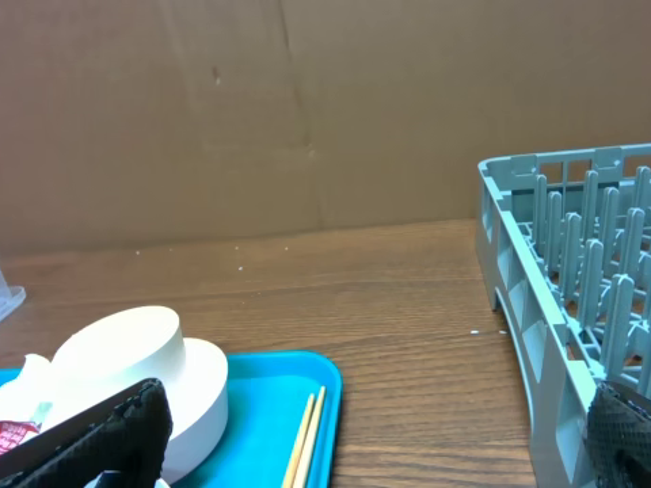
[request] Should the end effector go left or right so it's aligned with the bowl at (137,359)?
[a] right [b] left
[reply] [b] left
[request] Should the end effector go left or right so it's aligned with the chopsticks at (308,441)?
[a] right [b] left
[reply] [b] left
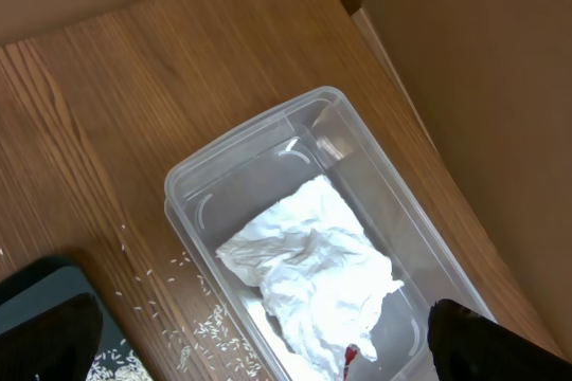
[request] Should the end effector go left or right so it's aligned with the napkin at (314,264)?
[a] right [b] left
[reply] [a] right
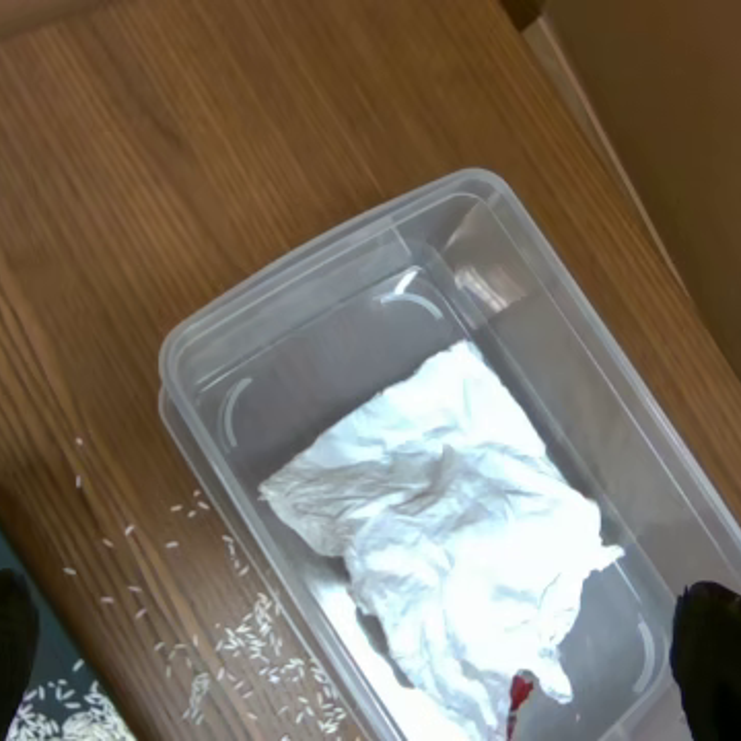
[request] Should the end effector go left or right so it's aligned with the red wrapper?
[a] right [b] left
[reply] [a] right
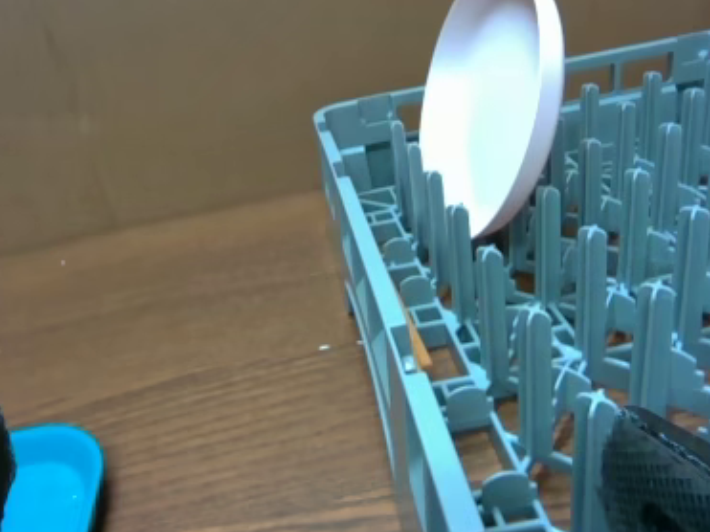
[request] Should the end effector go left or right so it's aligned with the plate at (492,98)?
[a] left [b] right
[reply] [b] right
